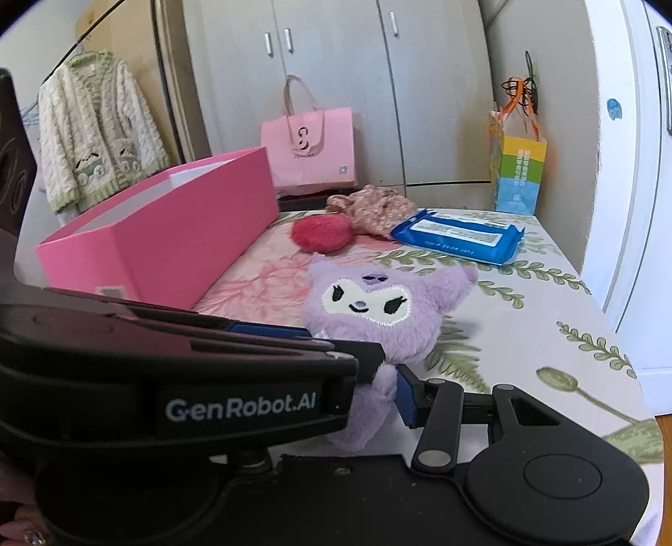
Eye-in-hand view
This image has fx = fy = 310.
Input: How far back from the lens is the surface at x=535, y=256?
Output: 26.8 centimetres
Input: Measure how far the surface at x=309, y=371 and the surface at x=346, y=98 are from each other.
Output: 106.2 centimetres
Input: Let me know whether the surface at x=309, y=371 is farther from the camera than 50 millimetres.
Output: yep
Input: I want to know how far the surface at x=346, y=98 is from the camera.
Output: 89.2 centimetres
